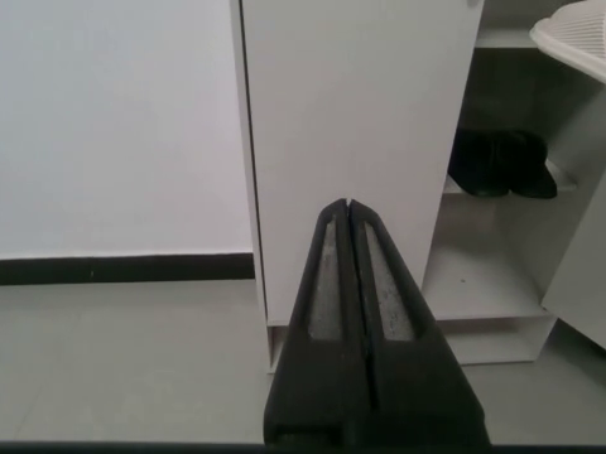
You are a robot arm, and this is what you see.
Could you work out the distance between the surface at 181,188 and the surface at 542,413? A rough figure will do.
Roughly 85cm.
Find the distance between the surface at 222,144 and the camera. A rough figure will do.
The surface at 222,144 sits about 83cm away.
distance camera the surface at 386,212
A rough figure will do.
The camera is 60cm from the surface at 386,212.
